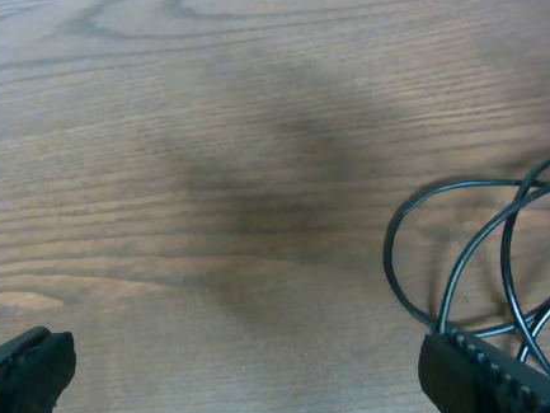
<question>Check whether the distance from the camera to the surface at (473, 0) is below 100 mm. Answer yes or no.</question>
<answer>no</answer>
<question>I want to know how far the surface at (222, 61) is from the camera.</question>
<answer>332 mm</answer>
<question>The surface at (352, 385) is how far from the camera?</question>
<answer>239 mm</answer>
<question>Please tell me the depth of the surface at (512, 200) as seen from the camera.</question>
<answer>272 mm</answer>
